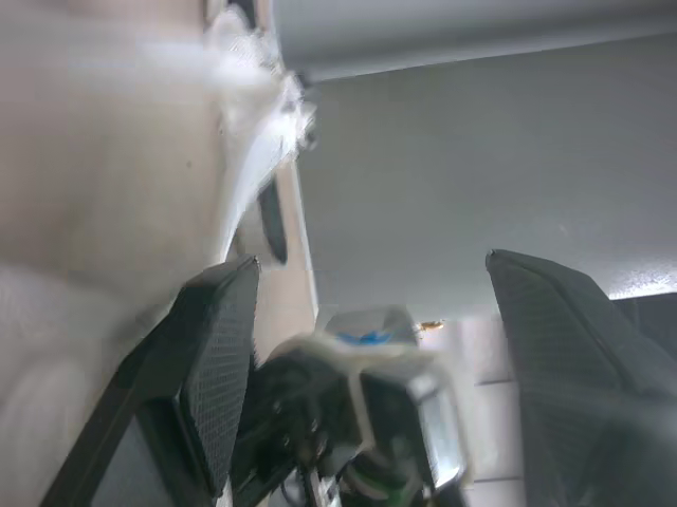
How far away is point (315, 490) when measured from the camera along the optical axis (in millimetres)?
174

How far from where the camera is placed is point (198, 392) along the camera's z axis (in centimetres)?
6.3

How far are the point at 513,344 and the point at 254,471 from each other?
4.60 inches

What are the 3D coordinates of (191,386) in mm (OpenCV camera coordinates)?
(-22, 20, 61)

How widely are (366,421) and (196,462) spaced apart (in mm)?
124

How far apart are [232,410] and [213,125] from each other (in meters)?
0.292

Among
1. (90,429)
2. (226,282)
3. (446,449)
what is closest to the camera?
(90,429)

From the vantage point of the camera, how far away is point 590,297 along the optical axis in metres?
0.070

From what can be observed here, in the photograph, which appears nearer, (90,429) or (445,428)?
(90,429)

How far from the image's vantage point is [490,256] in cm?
10.4

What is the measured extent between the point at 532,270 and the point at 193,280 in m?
0.068

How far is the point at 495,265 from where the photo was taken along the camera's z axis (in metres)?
0.101

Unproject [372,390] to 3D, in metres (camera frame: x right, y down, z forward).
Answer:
(0.012, 0.057, 0.168)

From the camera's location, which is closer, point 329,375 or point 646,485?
point 646,485

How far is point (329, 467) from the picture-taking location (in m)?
0.173

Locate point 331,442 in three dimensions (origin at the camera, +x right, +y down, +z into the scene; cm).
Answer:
(-0.4, 8.1, 17.4)

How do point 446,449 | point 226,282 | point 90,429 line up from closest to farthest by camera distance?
point 90,429 → point 226,282 → point 446,449

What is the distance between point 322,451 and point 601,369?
137 mm

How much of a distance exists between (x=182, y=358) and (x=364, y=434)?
13.7cm

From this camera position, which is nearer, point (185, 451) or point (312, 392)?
point (185, 451)

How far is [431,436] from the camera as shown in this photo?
14.8cm

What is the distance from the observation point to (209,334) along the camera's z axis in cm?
6.8

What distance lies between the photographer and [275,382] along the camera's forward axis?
181mm
